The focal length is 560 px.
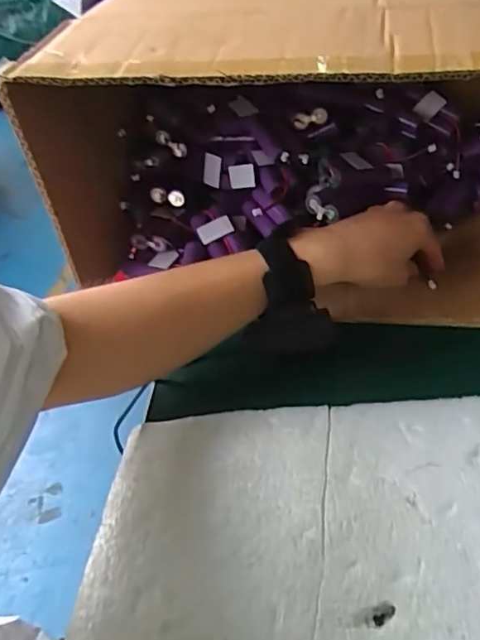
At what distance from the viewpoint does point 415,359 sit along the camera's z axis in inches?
16.76

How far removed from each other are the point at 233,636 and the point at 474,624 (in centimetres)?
12.6

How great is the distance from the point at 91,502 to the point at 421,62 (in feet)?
3.793

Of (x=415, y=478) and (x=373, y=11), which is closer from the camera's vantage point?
(x=415, y=478)

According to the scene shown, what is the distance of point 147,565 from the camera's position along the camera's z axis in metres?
0.348

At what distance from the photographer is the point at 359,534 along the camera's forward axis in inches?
13.08

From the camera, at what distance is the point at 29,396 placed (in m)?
0.355

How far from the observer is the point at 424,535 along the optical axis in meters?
0.325

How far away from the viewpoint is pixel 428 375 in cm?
40.9

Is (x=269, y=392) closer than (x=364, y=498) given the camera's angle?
No

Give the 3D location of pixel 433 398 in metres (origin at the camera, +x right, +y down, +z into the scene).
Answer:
(0.141, 0.057, 0.392)

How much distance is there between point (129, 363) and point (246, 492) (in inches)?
4.75

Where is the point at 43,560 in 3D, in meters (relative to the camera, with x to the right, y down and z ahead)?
(-0.360, 0.460, 1.224)

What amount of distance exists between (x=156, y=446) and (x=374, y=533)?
0.539 ft

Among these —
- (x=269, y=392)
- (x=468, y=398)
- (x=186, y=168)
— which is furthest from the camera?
(x=186, y=168)

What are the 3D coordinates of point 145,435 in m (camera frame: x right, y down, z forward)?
(-0.062, 0.081, 0.429)

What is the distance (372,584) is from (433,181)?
40.6 cm

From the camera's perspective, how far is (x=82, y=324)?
401 millimetres

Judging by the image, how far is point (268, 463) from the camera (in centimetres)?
37.9

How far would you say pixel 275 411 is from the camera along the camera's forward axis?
41.2 cm

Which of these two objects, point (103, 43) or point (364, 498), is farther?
point (103, 43)

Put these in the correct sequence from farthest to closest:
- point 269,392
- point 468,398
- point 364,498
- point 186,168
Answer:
1. point 186,168
2. point 269,392
3. point 468,398
4. point 364,498

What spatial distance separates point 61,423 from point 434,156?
105.9cm
